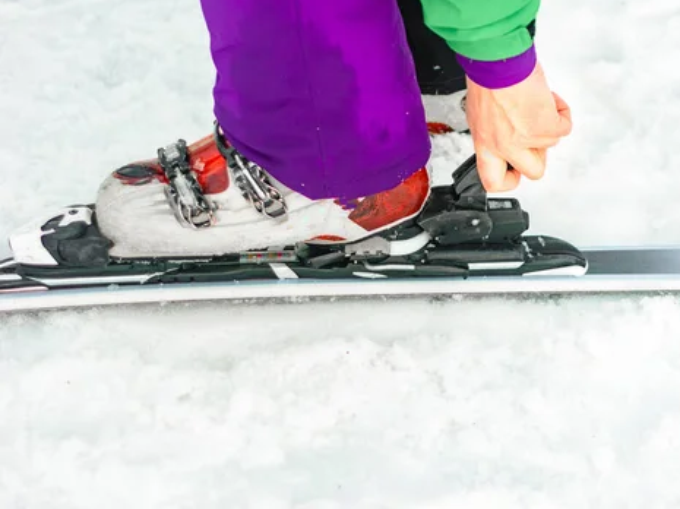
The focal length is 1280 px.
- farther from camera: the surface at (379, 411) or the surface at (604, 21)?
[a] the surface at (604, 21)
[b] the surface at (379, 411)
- [a]
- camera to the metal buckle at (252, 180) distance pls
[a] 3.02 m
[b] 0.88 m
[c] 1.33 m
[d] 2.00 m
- [c]
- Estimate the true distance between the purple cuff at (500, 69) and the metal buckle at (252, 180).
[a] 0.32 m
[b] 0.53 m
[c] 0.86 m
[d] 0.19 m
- [a]
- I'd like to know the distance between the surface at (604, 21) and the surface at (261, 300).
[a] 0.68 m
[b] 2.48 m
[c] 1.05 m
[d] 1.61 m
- [a]
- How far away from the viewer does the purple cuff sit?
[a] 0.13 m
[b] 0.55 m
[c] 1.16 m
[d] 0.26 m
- [c]
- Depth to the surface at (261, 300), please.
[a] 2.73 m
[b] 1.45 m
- [b]
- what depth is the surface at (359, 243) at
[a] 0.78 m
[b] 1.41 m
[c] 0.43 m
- [b]
